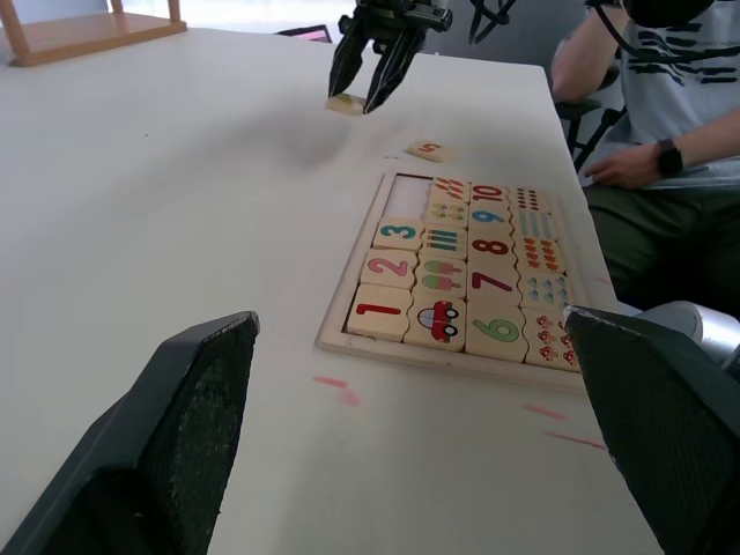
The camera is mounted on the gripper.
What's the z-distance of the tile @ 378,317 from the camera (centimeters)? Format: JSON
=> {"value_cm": 22.2}
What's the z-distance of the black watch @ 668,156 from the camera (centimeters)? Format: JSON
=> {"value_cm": 86.9}
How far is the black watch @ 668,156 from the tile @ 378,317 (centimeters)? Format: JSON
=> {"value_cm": 89.8}
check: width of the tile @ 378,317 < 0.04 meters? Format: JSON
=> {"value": true}
